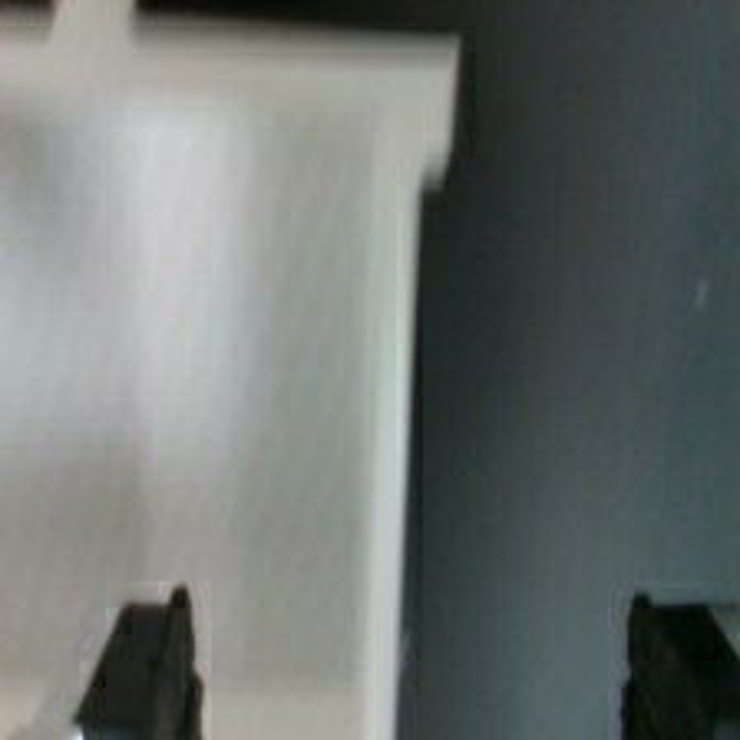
Operator: What distance separates the point at [216, 470] from the camera? Roughly is fine.
Robot: Approx. 13 cm
Operator: Depth to the point at [226, 523], please. Roughly is fine.
Robot: Approx. 13 cm
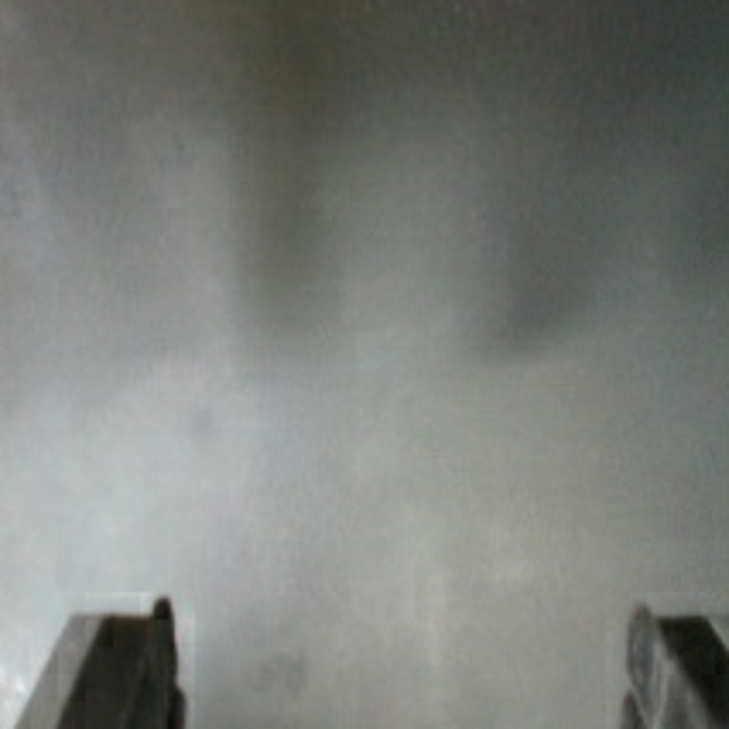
Operator: What distance separates the point at [474, 268] from the camera? Roughly is fine.
Robot: Approx. 11 cm
Operator: Depth to the point at [357, 641], please. Roughly is fine.
Robot: Approx. 12 cm
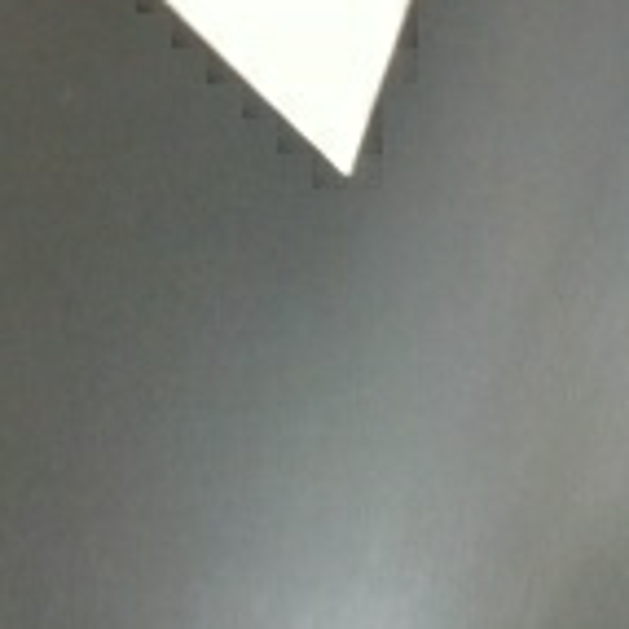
Operator: What distance separates the point at [244, 142] from the camera? Roughly is fine.
Robot: Approx. 13 cm
Operator: Depth to the point at [6, 582], please. Roughly is fine.
Robot: Approx. 15 cm
